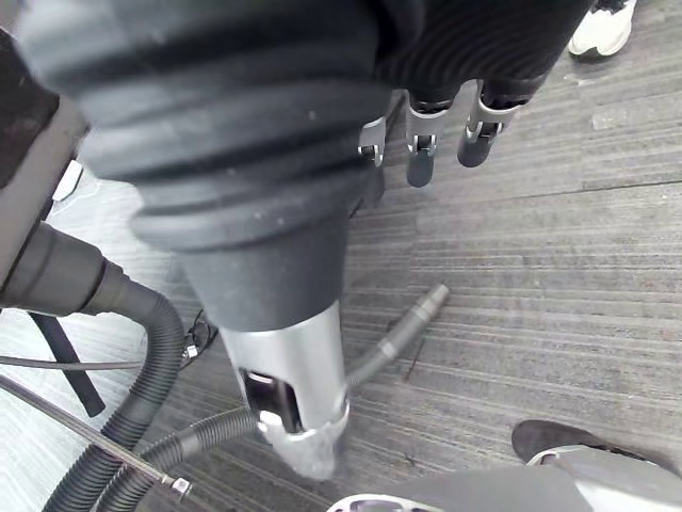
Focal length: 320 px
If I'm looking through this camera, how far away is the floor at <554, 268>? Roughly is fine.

Maybe 21 in.

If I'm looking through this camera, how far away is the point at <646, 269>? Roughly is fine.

Maybe 19 in.

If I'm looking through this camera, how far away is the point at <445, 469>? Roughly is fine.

Maybe 20 in.

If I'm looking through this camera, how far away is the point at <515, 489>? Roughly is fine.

Maybe 7 in.

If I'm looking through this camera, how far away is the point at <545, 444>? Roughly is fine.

Maybe 18 in.

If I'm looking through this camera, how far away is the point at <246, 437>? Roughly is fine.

Maybe 28 in.

